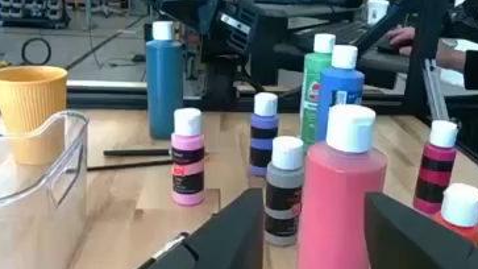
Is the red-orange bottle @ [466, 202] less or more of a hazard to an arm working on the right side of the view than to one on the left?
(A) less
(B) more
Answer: (B) more
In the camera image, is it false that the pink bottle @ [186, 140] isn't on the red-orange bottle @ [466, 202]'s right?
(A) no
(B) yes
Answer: (A) no
